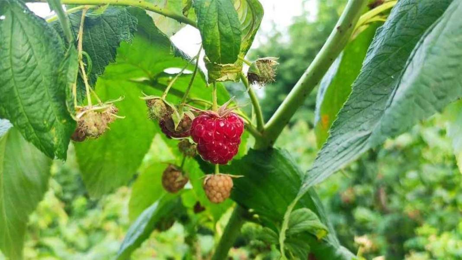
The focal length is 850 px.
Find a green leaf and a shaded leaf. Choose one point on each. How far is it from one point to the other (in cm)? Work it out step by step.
Green leaf: at (136, 124), depth ≈ 38.8 cm
Shaded leaf: at (339, 82), depth ≈ 39.4 cm
Difference in the image plane ≈ 9.6 cm
Depth difference = 39.4 − 38.8 = 0.6 cm
Distance = √(difference in the image plane² + depth difference²) = √(9.6² + 0.6²) = 9.6 cm
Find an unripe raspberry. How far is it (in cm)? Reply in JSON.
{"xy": [217, 187], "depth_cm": 33.2}
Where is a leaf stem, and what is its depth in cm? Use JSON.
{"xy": [80, 57], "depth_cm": 26.5}
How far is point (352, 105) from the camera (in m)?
0.262
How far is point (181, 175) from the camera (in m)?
0.381
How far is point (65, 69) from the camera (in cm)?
24.7
